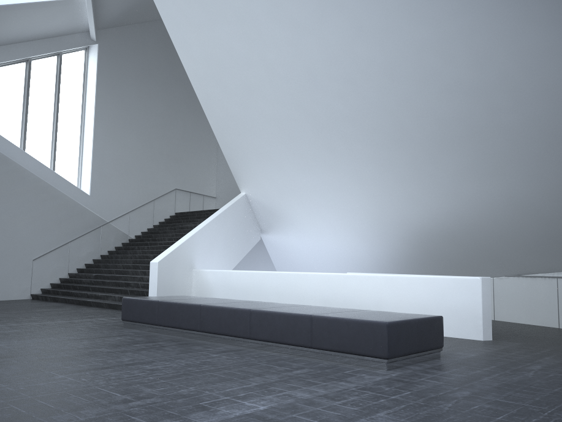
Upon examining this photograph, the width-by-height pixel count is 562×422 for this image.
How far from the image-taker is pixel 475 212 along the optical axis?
40.2 ft

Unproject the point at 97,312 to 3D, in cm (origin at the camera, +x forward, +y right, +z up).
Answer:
(1328, -452, -249)

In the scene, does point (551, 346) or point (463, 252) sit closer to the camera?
point (551, 346)

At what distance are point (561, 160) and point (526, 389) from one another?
555 centimetres

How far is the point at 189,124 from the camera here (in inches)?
1020

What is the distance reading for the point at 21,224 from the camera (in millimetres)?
17373

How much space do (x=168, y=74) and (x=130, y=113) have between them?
3406 millimetres

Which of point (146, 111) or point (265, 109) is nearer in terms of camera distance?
point (265, 109)

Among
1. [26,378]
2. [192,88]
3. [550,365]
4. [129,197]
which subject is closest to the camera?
[26,378]

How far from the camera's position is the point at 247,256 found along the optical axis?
2588 centimetres

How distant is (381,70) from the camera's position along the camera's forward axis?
1072 cm

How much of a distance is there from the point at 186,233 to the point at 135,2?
9.09 metres

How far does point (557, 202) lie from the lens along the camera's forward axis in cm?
1057

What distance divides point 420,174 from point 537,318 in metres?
4.20

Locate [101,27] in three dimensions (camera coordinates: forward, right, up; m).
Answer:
(20.68, -6.90, 7.03)

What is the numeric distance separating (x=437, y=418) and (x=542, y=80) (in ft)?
21.2

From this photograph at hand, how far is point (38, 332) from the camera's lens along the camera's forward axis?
924 cm

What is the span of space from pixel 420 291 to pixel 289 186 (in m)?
7.01

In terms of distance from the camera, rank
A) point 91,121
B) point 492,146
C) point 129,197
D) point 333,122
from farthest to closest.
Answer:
point 129,197 → point 91,121 → point 333,122 → point 492,146

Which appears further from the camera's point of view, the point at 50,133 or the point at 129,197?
the point at 129,197

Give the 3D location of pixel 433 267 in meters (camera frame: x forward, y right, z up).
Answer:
(15.02, 4.19, -1.55)

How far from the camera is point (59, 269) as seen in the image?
18706mm

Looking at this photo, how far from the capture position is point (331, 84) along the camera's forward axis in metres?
11.9
